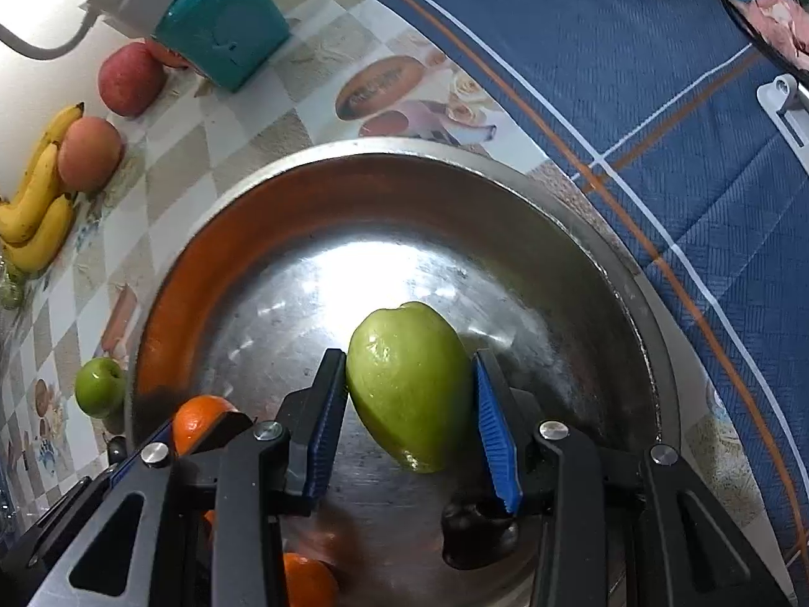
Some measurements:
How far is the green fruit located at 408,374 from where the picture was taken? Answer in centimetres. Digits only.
10.3
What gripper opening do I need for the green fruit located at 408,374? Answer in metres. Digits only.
0.036
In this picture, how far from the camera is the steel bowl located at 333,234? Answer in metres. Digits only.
0.166
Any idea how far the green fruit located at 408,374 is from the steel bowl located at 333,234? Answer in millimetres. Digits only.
83
